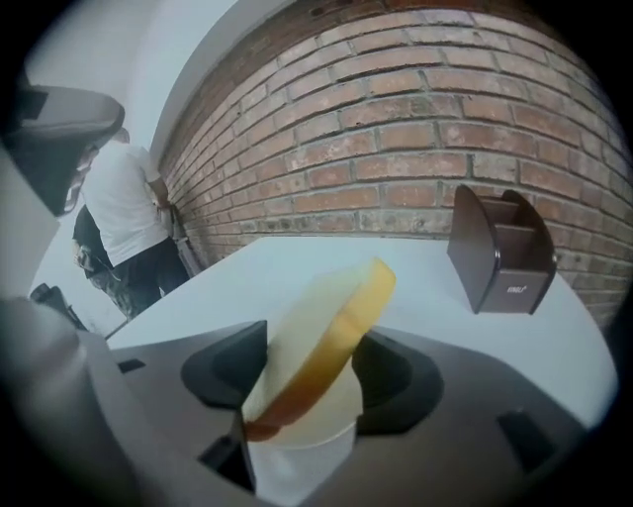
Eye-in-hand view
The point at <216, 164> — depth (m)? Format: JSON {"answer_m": 0.477}
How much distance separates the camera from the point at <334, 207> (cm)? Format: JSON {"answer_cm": 35.7}
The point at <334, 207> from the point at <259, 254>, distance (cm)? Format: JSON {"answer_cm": 22.8}
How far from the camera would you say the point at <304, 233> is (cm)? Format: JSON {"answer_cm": 43.9}
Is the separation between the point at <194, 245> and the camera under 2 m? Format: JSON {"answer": true}
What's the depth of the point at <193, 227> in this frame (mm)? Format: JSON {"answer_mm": 850}
